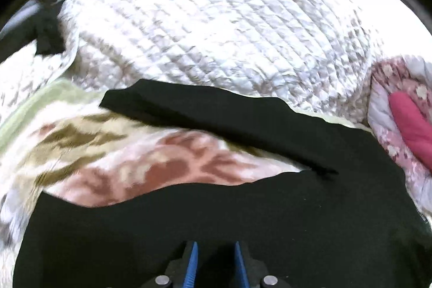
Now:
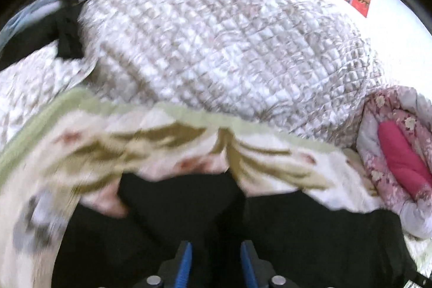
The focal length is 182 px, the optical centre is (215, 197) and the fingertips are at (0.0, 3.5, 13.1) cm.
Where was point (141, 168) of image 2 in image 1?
[117, 149]
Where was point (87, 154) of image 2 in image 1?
[56, 140]
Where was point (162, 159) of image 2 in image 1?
[142, 137]
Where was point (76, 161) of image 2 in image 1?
[44, 149]
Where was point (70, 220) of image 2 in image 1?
[32, 213]
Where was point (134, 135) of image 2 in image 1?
[110, 115]
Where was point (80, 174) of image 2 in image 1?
[47, 162]
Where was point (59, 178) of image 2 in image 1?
[26, 170]
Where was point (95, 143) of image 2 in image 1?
[66, 128]
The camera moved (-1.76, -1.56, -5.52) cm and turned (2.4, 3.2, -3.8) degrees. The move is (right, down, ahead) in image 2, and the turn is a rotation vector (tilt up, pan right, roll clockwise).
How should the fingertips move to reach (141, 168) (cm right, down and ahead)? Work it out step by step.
Match in image 1: (117, 149)
Lens distortion: too large to triangulate
Estimated depth ≈ 23.5 cm
Right of the camera ≈ -10.2 cm
Down from the camera ≈ -4.0 cm
Offset = (right, down, depth) - fingertips = (-10.2, -4.0, 23.5) - (0.0, 3.5, 13.1) = (-10.2, -7.5, 10.4) cm
Between the fingers? no
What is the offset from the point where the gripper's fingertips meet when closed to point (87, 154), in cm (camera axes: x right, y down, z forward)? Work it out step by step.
Match in image 1: (56, 140)
Lens distortion: too large to triangulate
Estimated depth ≈ 18.7 cm
Right of the camera ≈ -16.5 cm
Down from the camera ≈ -5.5 cm
Offset = (right, down, depth) - fingertips = (-16.5, -5.5, 18.7) - (0.0, 3.5, 13.1) = (-16.5, -9.0, 5.6) cm
Between the fingers? no
